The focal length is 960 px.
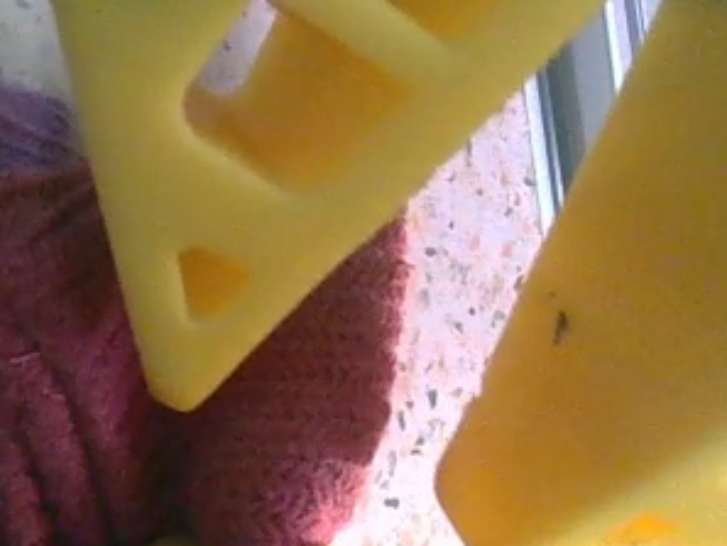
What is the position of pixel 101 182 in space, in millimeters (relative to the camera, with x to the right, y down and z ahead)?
(-16, -6, 58)

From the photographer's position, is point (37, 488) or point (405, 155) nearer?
point (405, 155)

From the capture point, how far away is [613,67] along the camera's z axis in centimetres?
23.1

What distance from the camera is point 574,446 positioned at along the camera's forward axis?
0.282ft

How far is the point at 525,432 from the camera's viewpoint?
0.092 m

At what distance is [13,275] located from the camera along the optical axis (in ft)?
0.289

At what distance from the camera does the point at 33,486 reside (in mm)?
90

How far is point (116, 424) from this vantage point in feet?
0.293

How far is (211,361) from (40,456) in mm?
31

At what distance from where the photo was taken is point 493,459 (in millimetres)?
93

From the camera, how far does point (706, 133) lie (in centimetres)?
9.1

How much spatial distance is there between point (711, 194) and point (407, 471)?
0.078m

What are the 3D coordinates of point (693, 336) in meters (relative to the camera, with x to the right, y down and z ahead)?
(0.026, 0.005, 0.081)

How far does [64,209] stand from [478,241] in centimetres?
9.8

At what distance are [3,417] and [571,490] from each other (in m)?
0.052

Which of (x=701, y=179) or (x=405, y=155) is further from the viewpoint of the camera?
(x=701, y=179)

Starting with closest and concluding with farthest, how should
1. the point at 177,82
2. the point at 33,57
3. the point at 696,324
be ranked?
the point at 177,82, the point at 696,324, the point at 33,57

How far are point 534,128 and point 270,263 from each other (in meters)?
0.144

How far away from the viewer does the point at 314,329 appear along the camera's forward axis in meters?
0.090

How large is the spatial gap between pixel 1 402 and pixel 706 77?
0.243 ft

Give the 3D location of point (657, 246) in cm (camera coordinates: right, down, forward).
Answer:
(2.6, -0.2, 9.0)

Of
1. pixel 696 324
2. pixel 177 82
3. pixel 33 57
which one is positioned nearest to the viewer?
pixel 177 82

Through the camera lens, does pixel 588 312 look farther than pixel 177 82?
Yes
